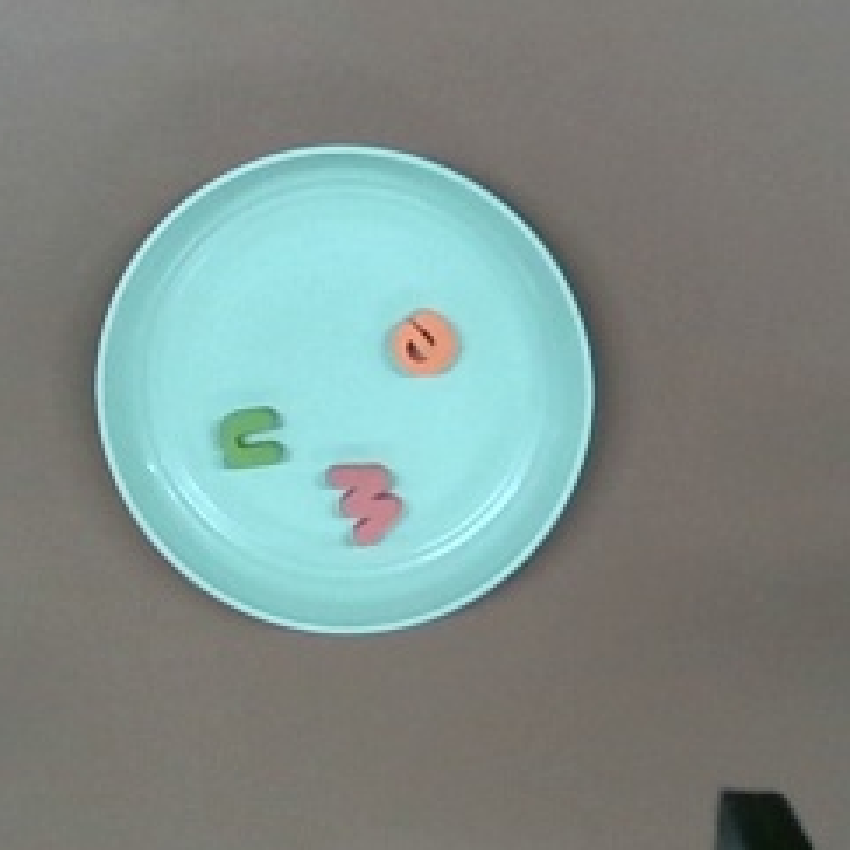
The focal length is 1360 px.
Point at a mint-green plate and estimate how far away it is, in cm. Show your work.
Location: (264, 295)
Endpoints: (99, 390), (592, 390)
Size in the image = 592 - 99 = 493 px
Actual size ≈ 19.9 cm
Distance from the camera = focal length * actual size / size in the image = 1360 * 19.9 / 493 = 54.9 cm
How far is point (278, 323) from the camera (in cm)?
56.0
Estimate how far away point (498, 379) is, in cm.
56.1
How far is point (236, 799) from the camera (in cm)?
59.7
